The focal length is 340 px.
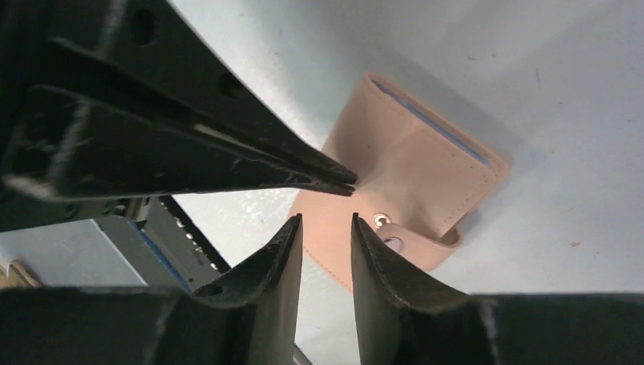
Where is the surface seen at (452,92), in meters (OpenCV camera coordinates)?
(0.058, -0.040, 0.150)

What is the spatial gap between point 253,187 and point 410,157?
0.068 m

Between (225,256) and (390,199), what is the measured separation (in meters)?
0.176

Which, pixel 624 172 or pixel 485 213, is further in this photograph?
pixel 485 213

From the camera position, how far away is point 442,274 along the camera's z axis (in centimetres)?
19.0

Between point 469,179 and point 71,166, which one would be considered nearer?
point 71,166

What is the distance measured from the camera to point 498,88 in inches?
5.55

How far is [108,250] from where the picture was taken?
379 millimetres

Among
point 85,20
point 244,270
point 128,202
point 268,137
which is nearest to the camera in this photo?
point 85,20

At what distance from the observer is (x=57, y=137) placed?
0.216 feet

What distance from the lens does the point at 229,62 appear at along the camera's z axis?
0.203 meters

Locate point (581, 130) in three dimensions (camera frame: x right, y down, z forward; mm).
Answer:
(103, -21, 132)

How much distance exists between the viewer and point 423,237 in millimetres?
155

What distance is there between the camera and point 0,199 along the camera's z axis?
69 mm

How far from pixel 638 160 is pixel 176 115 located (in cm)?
16.5

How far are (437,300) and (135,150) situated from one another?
76 millimetres

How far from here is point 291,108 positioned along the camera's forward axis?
0.195 m
